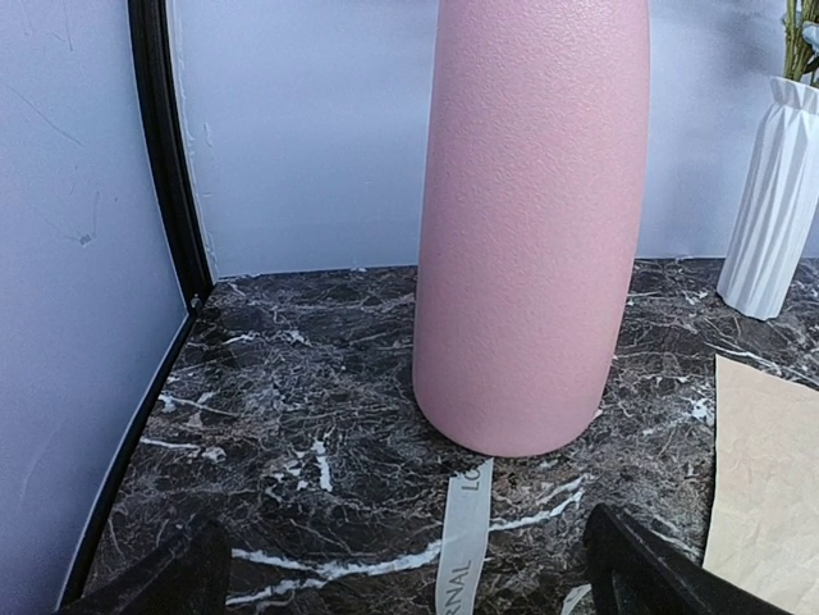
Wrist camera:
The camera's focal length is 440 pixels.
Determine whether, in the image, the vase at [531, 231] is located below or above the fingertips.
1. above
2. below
1
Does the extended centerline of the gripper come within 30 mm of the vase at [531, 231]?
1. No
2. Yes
1
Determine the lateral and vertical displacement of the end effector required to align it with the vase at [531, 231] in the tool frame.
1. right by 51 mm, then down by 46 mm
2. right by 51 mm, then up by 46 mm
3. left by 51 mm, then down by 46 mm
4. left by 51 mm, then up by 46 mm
2
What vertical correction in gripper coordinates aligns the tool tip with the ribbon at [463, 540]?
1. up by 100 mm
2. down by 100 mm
2
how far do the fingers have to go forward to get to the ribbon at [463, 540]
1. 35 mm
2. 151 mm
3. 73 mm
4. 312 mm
3
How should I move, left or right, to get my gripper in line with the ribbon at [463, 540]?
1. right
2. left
1
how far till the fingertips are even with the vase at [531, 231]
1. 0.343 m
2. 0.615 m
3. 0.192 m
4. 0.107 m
4
